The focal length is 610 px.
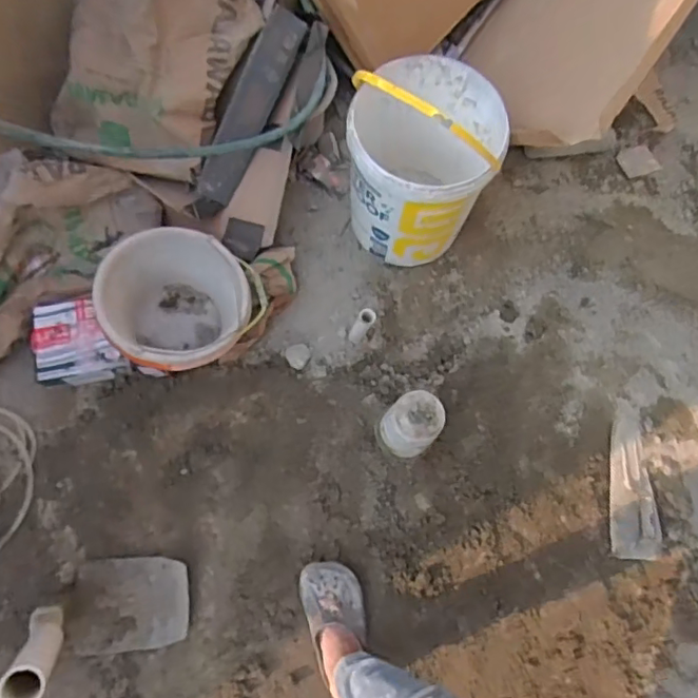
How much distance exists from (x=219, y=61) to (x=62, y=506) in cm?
94.5

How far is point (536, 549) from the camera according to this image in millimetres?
1244

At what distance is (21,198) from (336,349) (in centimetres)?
70.4

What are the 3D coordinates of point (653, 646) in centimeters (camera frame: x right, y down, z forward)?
(59.4, 58.2, 119.1)

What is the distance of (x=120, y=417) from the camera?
128.9cm

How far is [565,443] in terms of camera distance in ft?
4.341

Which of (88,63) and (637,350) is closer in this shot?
(88,63)

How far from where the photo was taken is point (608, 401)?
1346mm

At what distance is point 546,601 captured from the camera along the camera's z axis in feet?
4.001

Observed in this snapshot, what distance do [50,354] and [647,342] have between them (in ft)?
4.246

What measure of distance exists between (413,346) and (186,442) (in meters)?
0.535

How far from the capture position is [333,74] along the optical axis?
136.5 cm

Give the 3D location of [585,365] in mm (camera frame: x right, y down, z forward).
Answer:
(532, 37, 1370)

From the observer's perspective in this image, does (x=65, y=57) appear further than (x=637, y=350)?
No

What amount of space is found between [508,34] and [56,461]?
4.562ft

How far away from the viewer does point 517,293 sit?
4.631 feet

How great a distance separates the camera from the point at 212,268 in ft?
4.069

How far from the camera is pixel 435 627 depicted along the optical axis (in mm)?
1194

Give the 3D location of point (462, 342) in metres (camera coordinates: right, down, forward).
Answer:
(0.255, -0.015, 1.370)

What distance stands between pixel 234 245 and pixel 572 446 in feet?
2.774
